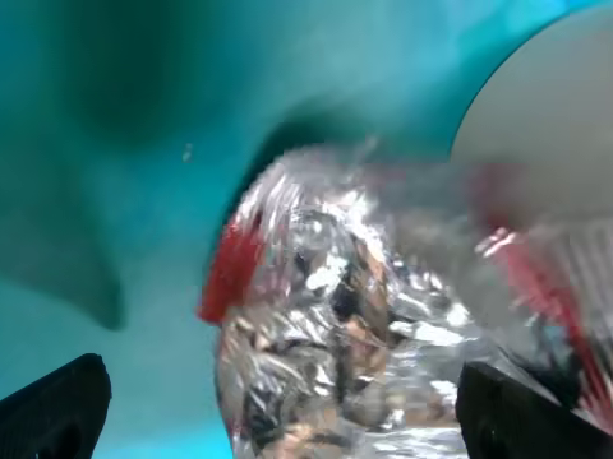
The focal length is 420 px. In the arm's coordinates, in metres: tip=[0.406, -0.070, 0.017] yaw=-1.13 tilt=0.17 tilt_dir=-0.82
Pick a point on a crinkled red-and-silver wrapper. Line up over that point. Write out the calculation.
Crinkled red-and-silver wrapper: pixel (348, 318)
Where the gripper would land: (280, 373)
Error right in the image ≈ 0.016 m
Error up in the image ≈ 0.013 m
Image right, in the arm's axes = (cos(yaw), sin(yaw)) = (cos(-1.13), sin(-1.13)) = (0.427, -0.904)
Image up, in the arm's axes = (-sin(yaw), cos(yaw)) = (0.904, 0.427)
Move = error right × image right + error up × image up = 0.016 × (0.427, -0.904) + 0.013 × (0.904, 0.427) = (0.019, -0.009) m
Goal = tip + move = (0.406, -0.070) + (0.019, -0.009) = (0.425, -0.079) m
Distance to move = √(0.019² + (-0.009)²) = 0.021 m
Lined up already (within 0.02 m)? 0.021 ≥ 0.02, so no
